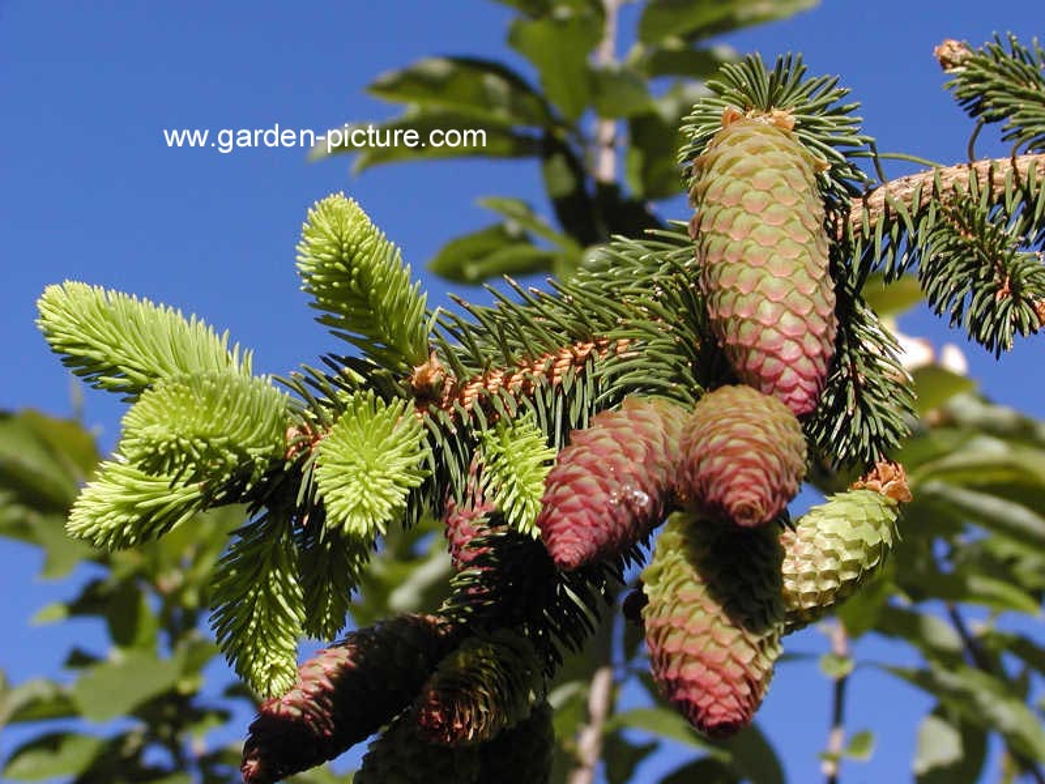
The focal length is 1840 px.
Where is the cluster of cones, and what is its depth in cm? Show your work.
Location: (730, 444)
Edges: (699, 727), (772, 115)
Apparent size = sqrt((772 - 699)^2 + (727 - 115)^2) = 616 px
Physical size: about 16.0 cm
Distance from the camera = focal length * physical size / apparent size = 1840 * 16.0 / 616 = 47.8 cm
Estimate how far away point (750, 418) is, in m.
0.461
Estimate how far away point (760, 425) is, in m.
0.459
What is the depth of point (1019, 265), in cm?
57.7
